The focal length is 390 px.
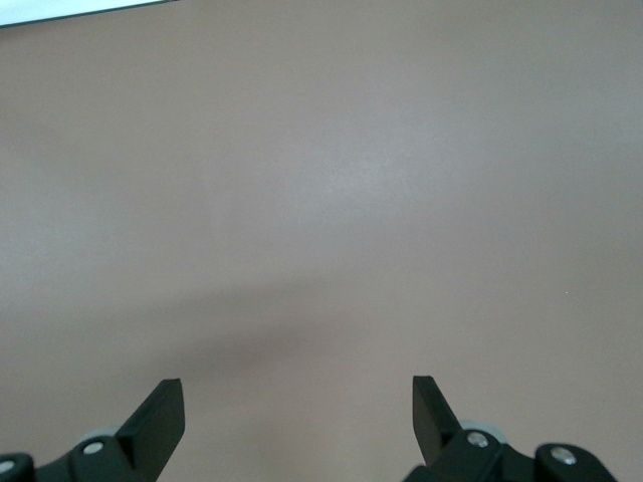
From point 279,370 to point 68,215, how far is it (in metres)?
0.43

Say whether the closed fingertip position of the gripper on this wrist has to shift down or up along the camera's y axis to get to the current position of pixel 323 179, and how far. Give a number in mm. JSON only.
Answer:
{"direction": "up", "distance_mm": 163}

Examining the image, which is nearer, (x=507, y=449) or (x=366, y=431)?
(x=507, y=449)

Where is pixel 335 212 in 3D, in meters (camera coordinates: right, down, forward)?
(0.018, -0.050, 0.642)

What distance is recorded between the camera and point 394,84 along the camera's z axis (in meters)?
0.63

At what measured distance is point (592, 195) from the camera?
0.65 meters

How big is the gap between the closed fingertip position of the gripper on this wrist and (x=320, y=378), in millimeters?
525

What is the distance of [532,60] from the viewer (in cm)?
63.3

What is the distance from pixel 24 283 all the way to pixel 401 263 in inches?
24.42

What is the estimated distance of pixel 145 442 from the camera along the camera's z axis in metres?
0.12

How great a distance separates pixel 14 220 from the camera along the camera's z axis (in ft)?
2.04

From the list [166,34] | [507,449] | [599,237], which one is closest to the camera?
[507,449]

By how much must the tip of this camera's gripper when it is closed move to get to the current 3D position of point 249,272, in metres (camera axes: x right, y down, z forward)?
(-0.112, -0.010, 0.480)

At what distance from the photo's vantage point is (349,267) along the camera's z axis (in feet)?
2.13

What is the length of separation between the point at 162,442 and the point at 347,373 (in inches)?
22.03

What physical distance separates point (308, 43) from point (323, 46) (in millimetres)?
23

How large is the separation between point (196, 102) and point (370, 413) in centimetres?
59.3

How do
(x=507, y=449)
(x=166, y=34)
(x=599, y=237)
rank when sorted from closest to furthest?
1. (x=507, y=449)
2. (x=166, y=34)
3. (x=599, y=237)

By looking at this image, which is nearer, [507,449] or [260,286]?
[507,449]

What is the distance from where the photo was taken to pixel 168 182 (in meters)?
0.63

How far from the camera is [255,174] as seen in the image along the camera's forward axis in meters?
0.63

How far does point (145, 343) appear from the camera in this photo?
645 millimetres

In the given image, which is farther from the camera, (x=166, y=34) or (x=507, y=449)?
(x=166, y=34)

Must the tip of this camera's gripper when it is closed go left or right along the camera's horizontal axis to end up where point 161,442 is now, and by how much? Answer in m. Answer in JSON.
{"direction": "left", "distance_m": 0.044}

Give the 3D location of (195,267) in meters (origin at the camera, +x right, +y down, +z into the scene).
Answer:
(-0.212, 0.041, 0.640)

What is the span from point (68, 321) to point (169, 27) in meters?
0.51

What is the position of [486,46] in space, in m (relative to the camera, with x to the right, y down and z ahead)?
(0.266, -0.320, 0.630)
